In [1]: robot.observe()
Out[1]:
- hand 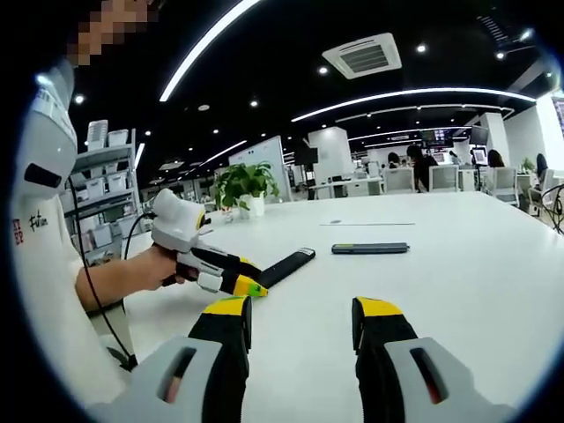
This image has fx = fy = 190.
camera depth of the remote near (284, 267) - 11.9in.
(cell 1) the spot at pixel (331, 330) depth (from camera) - 6.3in.
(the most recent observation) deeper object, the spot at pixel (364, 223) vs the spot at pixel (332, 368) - The spot at pixel (364, 223).
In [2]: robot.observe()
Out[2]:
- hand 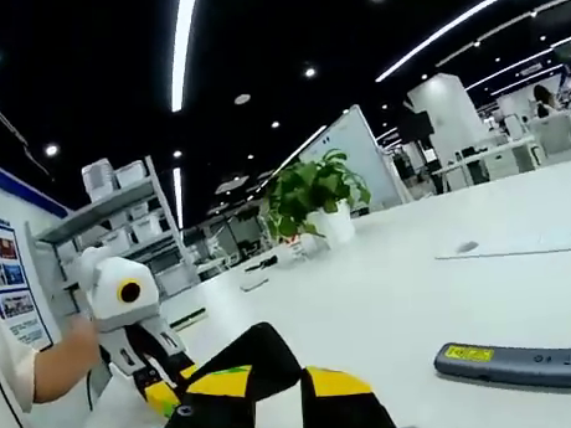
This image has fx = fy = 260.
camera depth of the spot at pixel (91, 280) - 7.9in.
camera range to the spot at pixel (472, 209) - 19.8in.
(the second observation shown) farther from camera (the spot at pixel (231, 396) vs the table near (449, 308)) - The table near (449, 308).
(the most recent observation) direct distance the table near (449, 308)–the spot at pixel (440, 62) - 237.6in.
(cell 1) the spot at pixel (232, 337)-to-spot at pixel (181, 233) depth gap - 5.4in.
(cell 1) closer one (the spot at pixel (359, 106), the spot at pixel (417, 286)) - The spot at pixel (417, 286).
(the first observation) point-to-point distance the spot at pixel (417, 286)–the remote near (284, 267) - 8.3in.
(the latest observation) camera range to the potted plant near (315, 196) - 29.0in.
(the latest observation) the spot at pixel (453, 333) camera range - 6.6in.
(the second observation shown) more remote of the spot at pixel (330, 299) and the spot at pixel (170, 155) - The spot at pixel (170, 155).
